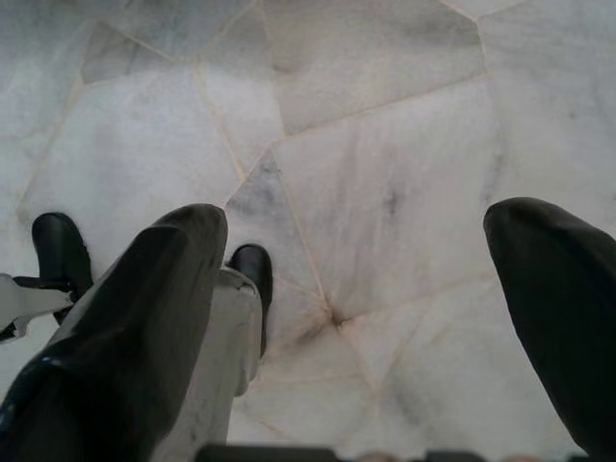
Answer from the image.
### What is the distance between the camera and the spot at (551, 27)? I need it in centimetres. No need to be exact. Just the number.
62

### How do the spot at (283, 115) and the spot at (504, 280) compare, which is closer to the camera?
spot at (504, 280)

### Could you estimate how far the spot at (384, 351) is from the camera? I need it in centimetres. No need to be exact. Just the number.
64

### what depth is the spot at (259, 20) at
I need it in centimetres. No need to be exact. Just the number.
60

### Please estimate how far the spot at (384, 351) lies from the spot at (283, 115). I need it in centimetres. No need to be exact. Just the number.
42

